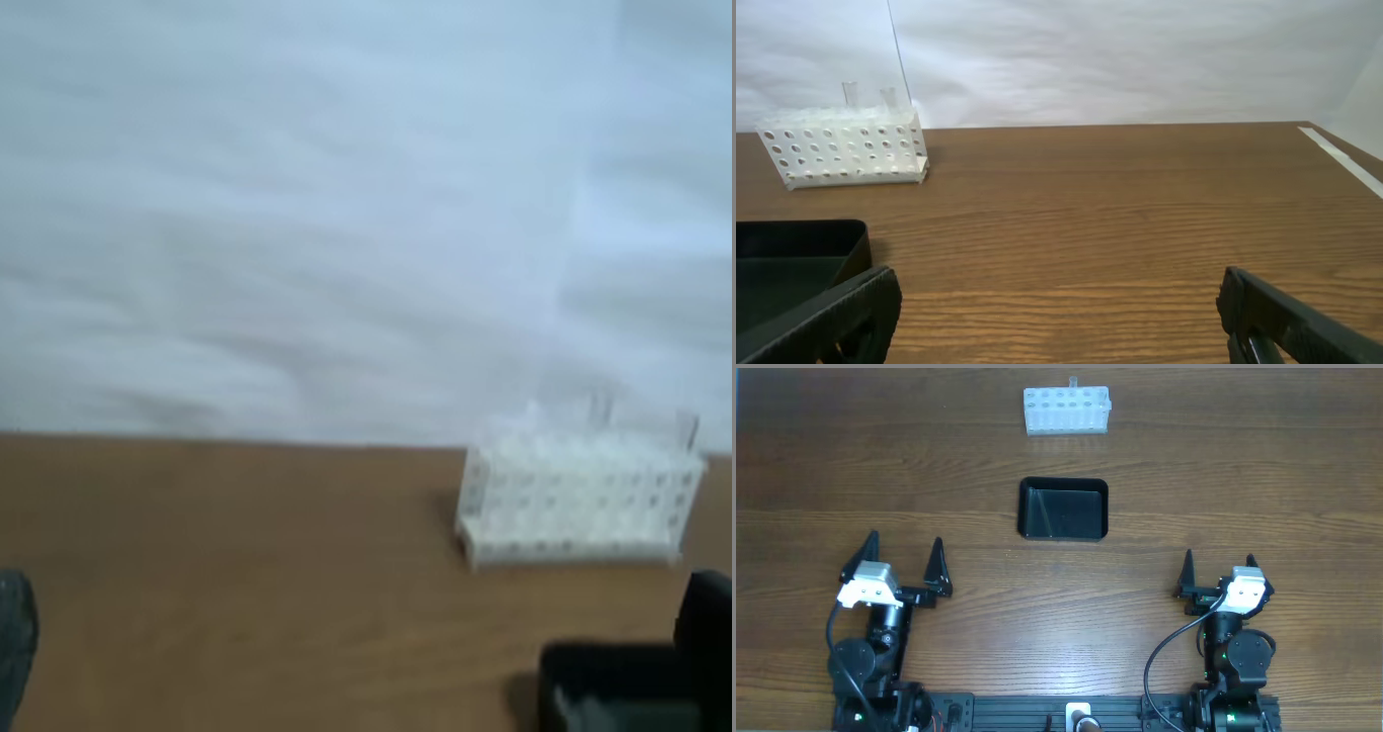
Taken left-right from the claw, the rack @ column 845, row 147 is located 295 mm left.
Only counting the approach direction, the rack @ column 845, row 147 is forward of the fingertip plane by 294 mm.
